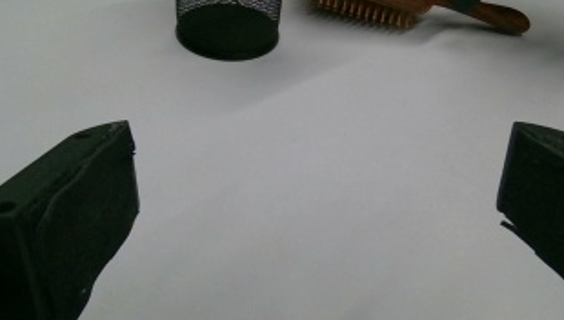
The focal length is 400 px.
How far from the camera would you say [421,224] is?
0.692ft

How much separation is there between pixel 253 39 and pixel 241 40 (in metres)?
0.010

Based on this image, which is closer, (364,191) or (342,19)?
(364,191)

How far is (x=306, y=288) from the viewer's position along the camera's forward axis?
18.0cm

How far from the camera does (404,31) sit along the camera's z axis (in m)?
0.365

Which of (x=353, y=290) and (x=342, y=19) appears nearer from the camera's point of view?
(x=353, y=290)

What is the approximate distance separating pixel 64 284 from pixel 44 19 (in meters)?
0.312

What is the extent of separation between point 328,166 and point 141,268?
114mm

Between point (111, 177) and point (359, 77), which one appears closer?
point (111, 177)

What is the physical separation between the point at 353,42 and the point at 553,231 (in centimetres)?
28.4

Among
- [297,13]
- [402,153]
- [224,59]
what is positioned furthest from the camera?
[297,13]

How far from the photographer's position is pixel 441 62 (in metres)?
0.332

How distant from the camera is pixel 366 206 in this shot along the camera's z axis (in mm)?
215

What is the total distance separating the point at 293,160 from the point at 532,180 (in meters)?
0.155

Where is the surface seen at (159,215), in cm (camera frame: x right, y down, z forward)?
(-6.0, 2.7, 19.7)

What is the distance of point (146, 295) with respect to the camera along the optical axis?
16.9cm

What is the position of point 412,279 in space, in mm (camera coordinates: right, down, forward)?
(62, 56, 188)

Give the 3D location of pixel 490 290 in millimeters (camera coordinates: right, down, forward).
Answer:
(100, 62, 189)

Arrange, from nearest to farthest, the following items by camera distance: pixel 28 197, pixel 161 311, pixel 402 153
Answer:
pixel 28 197
pixel 161 311
pixel 402 153

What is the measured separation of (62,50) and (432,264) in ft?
0.913

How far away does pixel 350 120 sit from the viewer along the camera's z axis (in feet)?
0.866

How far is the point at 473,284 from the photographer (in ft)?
0.623

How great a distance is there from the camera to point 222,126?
0.245 meters
